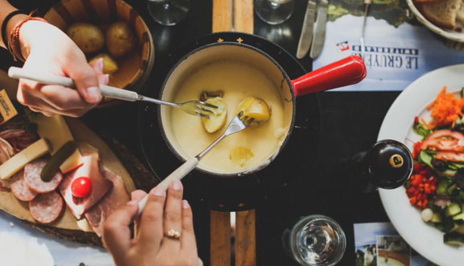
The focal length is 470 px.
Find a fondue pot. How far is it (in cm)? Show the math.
Location: (295, 121)
Edge pixels: (146, 159), (363, 66)
Size in pixels = sqrt((363 - 146)^2 + (159 - 66)^2) = 236 px
Real size: about 33.8 cm
Distance = focal length * real size / size in pixels = 470 * 33.8 / 236 = 67.3 cm
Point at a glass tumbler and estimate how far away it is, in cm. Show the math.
Location: (316, 241)
Edge pixels: (283, 240), (345, 242)
Size in pixels = sqrt((345 - 283)^2 + (242 - 240)^2) = 62 px
Real size: about 9.7 cm
Distance = focal length * real size / size in pixels = 470 * 9.7 / 62 = 73.5 cm
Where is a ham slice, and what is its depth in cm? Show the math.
Location: (95, 179)
Edge pixels: (77, 217), (95, 149)
Size in pixels = sqrt((95 - 77)^2 + (217 - 149)^2) = 70 px
Real size: about 10.9 cm
Distance = focal length * real size / size in pixels = 470 * 10.9 / 70 = 73.2 cm
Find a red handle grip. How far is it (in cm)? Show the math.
Location: (331, 77)
Edge pixels: (293, 89), (365, 65)
Size in pixels = sqrt((365 - 293)^2 + (89 - 65)^2) = 76 px
Real size: about 9.6 cm
Distance = focal length * real size / size in pixels = 470 * 9.6 / 76 = 59.4 cm
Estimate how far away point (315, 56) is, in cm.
76.1
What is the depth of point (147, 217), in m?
0.546
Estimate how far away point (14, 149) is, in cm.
73.7
